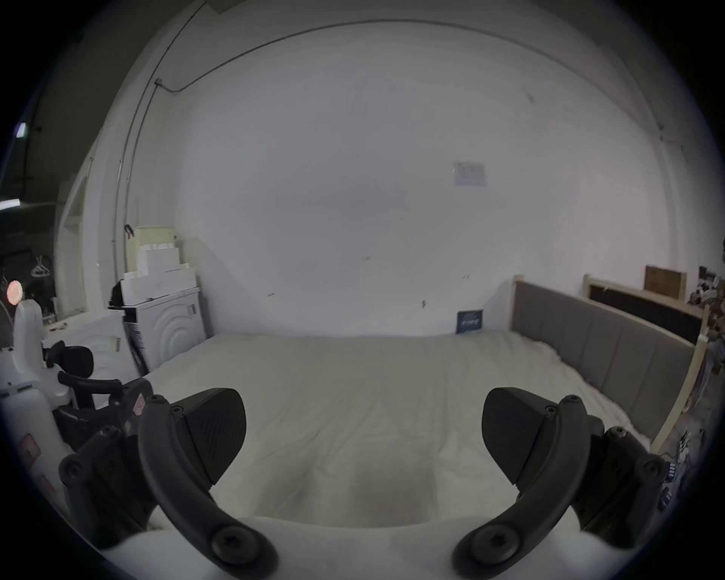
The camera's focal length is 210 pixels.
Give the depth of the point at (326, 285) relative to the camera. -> Roughly 1.31 metres.
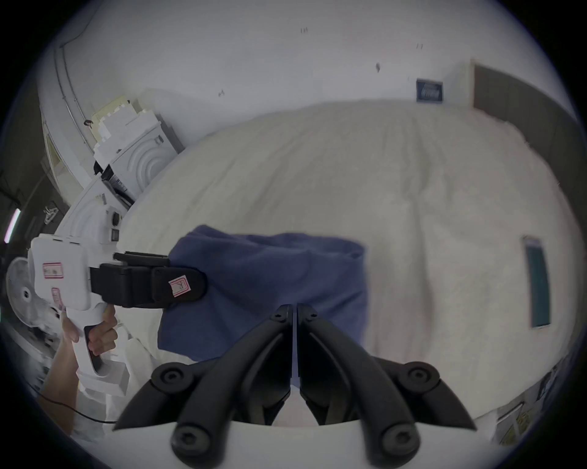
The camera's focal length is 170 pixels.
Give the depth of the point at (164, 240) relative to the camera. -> Roughly 0.37 metres.
